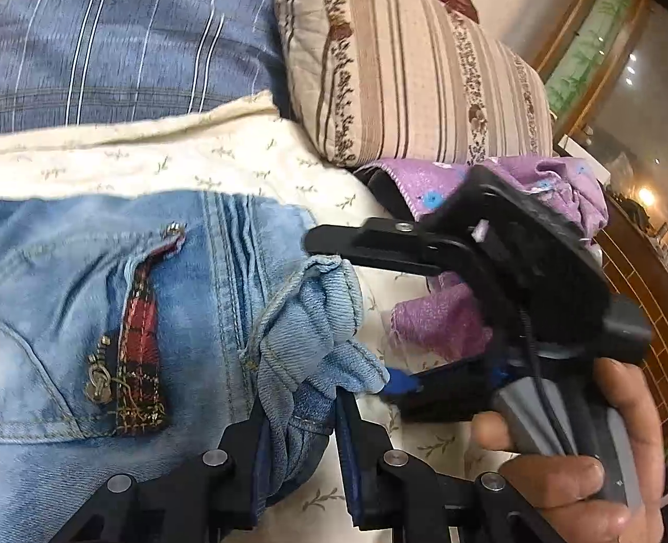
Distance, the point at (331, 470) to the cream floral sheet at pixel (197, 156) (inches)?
9.7
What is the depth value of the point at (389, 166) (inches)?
10.9
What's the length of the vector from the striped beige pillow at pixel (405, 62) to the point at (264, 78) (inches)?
5.8
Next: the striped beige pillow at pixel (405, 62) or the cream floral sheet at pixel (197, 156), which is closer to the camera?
cream floral sheet
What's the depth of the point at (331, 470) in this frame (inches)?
4.5
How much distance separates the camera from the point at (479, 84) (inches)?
13.7
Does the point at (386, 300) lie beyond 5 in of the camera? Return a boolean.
True
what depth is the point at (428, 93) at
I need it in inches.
12.1
